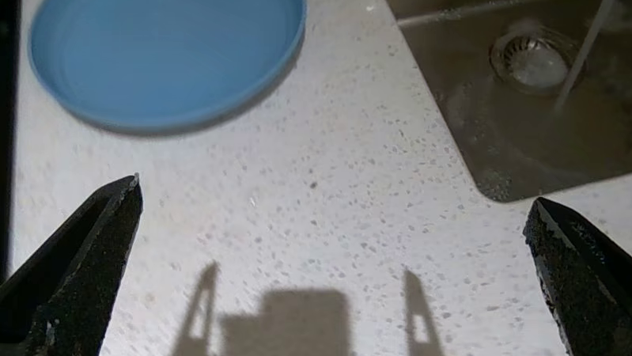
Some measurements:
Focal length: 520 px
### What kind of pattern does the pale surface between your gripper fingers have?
It is speckled with small darker flecks.

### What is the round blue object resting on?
It is resting on the pale countertop.

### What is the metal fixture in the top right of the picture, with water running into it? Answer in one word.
Sink

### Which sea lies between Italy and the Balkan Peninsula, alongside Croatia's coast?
The Adriatic Sea lies between Italy and the Balkan Peninsula.

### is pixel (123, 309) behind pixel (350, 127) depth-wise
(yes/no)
no

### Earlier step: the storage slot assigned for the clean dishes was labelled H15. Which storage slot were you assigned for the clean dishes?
Slot H15

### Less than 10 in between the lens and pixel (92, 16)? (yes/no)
no

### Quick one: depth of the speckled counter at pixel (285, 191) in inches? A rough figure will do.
about 13 in

